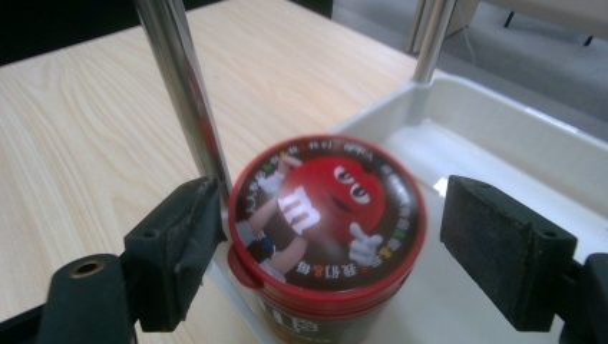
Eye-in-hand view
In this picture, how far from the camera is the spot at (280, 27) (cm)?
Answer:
About 43.1 cm.
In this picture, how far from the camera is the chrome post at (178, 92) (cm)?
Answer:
About 9.7 cm.
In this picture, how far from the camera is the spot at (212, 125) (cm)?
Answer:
About 11.3 cm.
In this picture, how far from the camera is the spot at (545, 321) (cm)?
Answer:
About 6.8 cm.
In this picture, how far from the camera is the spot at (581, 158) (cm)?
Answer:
About 18.9 cm.
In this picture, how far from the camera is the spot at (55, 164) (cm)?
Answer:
About 26.9 cm.
